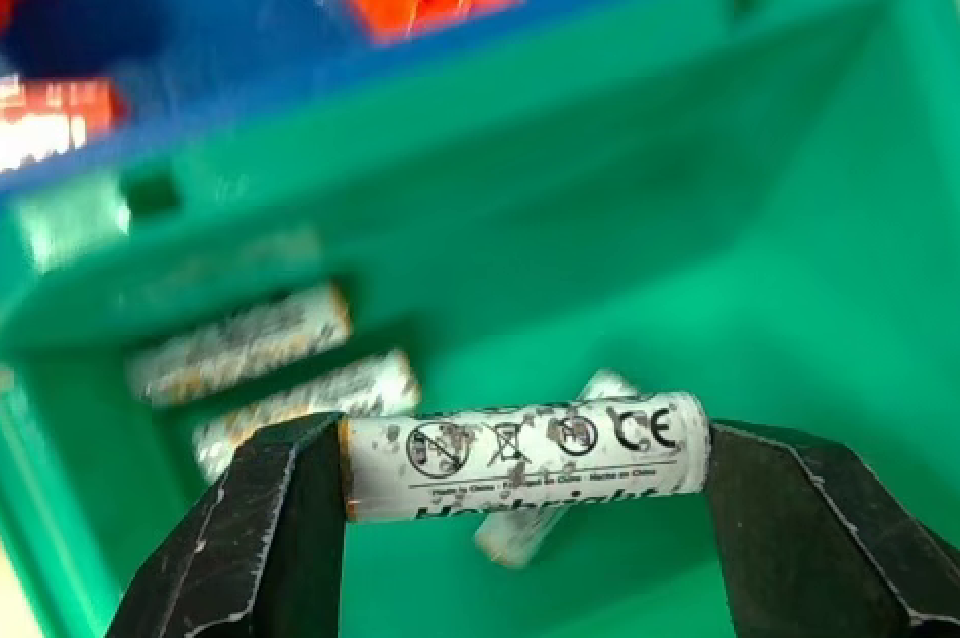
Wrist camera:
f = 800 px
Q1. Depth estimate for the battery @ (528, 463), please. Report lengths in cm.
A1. Approx. 11cm.

